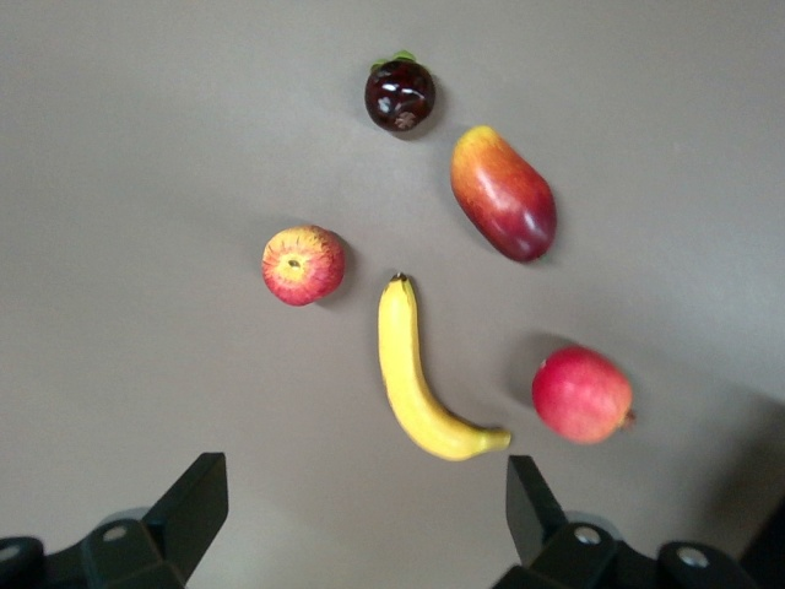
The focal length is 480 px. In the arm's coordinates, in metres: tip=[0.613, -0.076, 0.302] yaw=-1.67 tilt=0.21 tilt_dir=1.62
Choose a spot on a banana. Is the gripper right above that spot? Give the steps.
Banana: pixel (417, 376)
Spot straight below the gripper: (451, 326)
Gap right in the picture ≈ -0.029 m
Gap up in the picture ≈ -0.042 m
Picture right, in the arm's axes = (cos(yaw), sin(yaw)) = (cos(-1.67), sin(-1.67)) = (-0.099, -0.995)
Picture up, in the arm's axes = (-sin(yaw), cos(yaw)) = (0.995, -0.099)
Move = gap right × picture right + gap up × picture up = -0.029 × (-0.099, -0.995) + (-0.042) × (0.995, -0.099) = (-0.039, 0.033) m
Goal = tip + move = (0.613, -0.076) + (-0.039, 0.033) = (0.574, -0.043) m
Length of the move = √((-0.039)² + 0.033²) = 0.051 m
Lined up (within 0.02 m)? 0.051 ≥ 0.02, so no
